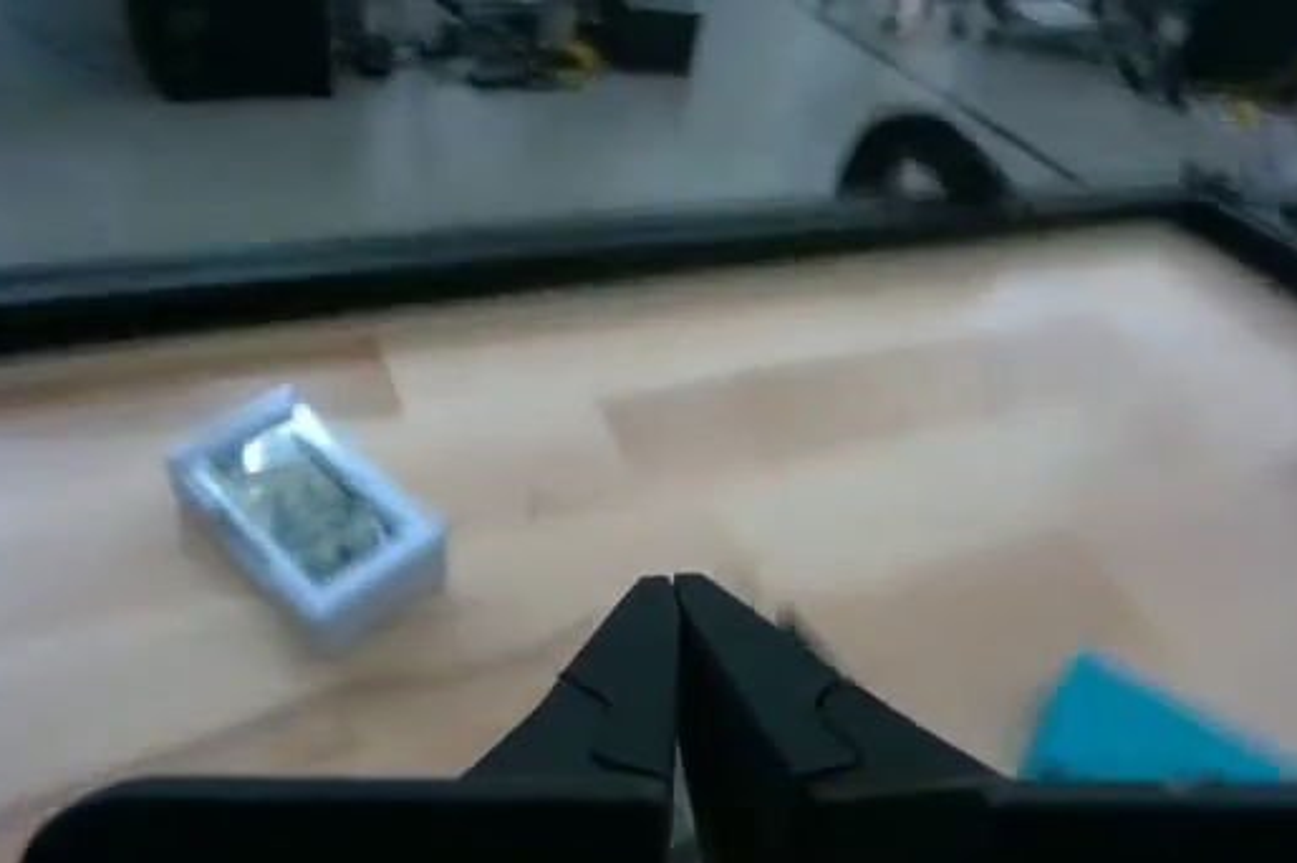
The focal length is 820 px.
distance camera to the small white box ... 18.3 cm
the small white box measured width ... 3.6 cm
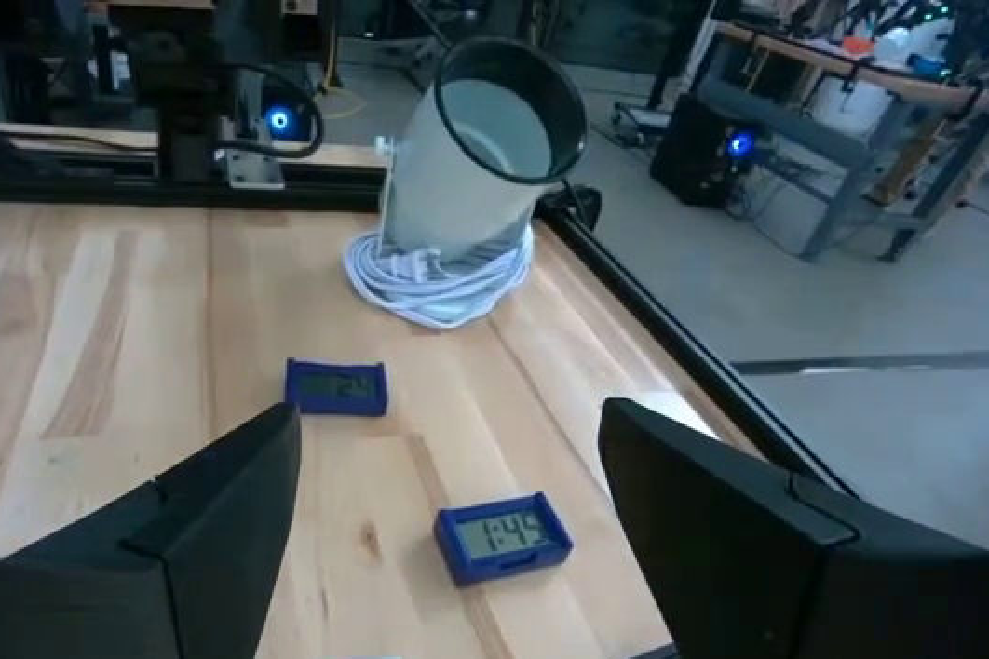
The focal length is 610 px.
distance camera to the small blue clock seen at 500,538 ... 30.2 cm
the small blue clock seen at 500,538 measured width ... 3.5 cm
